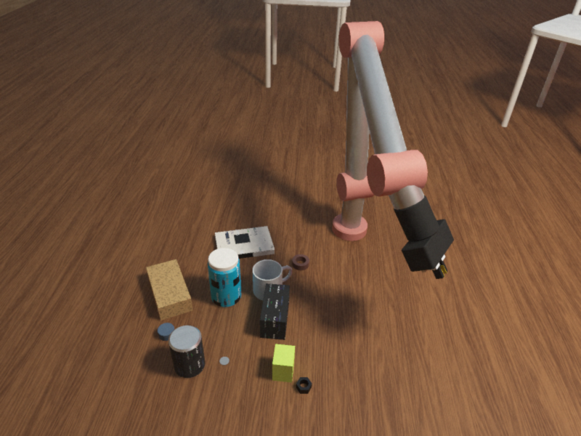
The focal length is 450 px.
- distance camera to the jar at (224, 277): 1.16 m.
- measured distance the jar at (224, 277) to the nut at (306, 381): 0.33 m.
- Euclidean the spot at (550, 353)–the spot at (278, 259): 0.78 m.
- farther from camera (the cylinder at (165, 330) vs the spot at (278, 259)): The spot at (278, 259).
